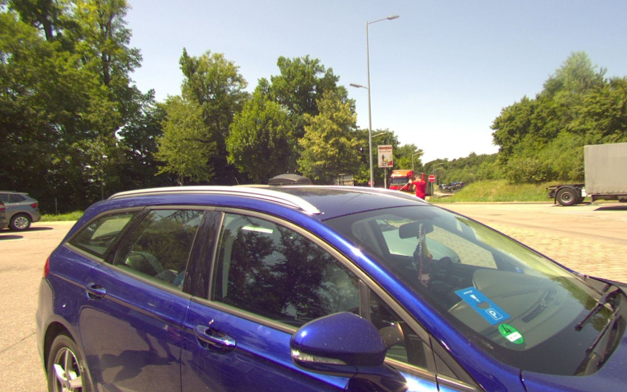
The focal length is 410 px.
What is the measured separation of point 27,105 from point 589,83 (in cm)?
4956

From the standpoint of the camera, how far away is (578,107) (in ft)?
128

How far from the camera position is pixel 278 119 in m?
35.8

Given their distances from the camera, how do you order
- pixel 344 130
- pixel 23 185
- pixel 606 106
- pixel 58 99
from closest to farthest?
pixel 344 130, pixel 23 185, pixel 58 99, pixel 606 106

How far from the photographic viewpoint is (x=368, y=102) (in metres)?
27.0

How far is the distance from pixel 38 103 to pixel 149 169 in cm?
1240

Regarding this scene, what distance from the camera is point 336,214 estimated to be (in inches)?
102

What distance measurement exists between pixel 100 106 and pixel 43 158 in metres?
5.26

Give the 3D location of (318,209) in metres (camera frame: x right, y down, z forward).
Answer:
(0.03, 0.08, 2.58)

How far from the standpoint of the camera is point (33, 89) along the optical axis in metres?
25.2

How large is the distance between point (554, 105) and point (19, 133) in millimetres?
51389

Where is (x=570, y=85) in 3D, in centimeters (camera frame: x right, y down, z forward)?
(2650, -1106, 4253)

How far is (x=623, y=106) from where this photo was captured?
1364 inches

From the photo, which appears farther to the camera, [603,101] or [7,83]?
[603,101]

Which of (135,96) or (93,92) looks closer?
(93,92)

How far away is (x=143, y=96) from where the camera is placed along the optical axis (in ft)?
141

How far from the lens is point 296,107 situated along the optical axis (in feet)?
237

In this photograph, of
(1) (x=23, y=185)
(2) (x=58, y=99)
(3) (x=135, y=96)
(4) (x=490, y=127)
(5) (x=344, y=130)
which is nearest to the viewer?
(5) (x=344, y=130)

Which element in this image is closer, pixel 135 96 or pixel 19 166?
pixel 19 166

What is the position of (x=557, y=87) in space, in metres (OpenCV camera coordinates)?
(28.57, -12.36, 48.30)

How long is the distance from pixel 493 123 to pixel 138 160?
4038 centimetres

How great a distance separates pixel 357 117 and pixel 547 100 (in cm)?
3585

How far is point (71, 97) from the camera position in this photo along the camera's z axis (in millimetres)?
27444
